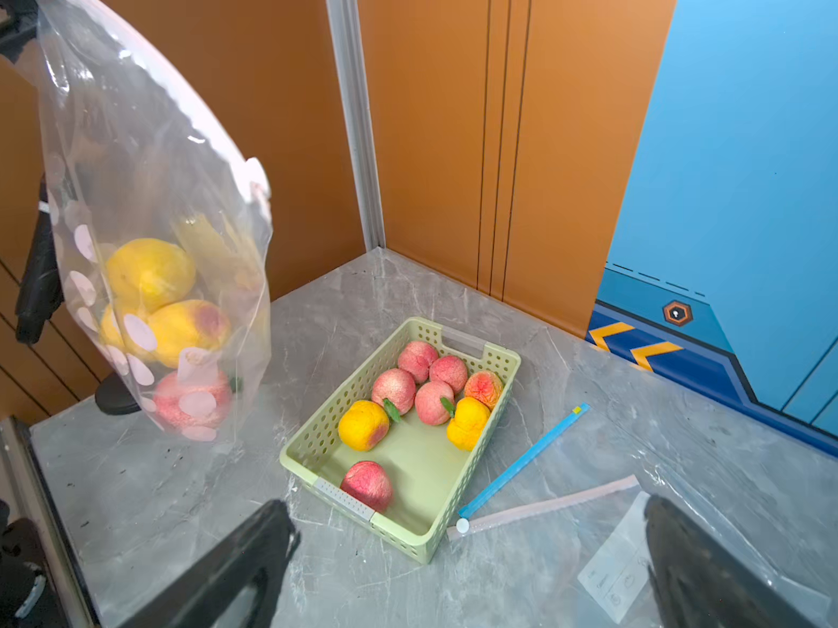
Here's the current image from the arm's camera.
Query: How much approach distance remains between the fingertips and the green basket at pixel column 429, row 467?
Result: Counting only the direction the gripper points, the green basket at pixel column 429, row 467 is ahead of the jaw tips by 298 millimeters.
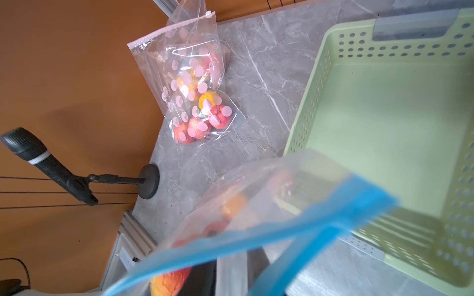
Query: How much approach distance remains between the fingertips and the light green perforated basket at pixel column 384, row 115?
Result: Counting only the direction the gripper points, the light green perforated basket at pixel column 384, row 115 is ahead of the jaw tips by 210 millimeters.
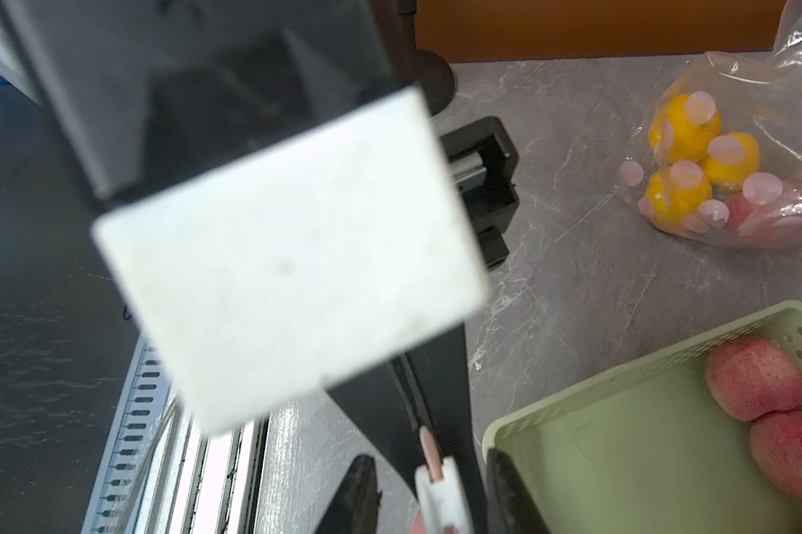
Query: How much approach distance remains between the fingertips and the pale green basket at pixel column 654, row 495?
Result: Counting only the direction the gripper points, the pale green basket at pixel column 654, row 495 is ahead of the jaw tips by 174 millimeters.
